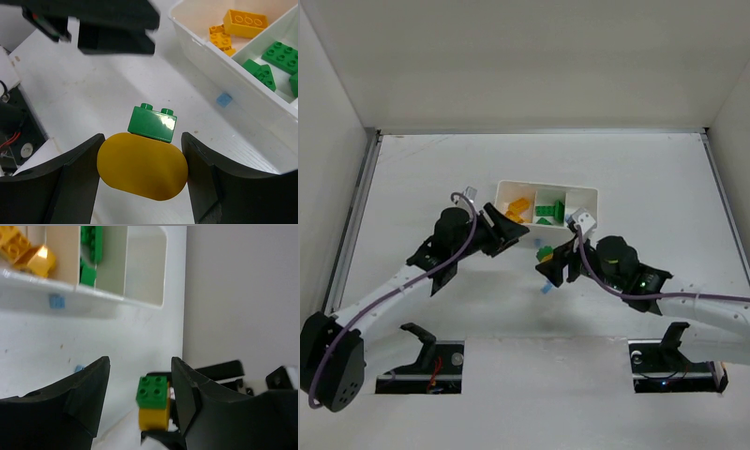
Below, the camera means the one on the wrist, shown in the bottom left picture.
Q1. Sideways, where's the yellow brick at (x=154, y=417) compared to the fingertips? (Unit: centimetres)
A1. 1.1 cm right

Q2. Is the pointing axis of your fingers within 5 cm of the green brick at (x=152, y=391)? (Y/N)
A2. N

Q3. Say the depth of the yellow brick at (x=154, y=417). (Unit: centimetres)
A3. 20.3 cm

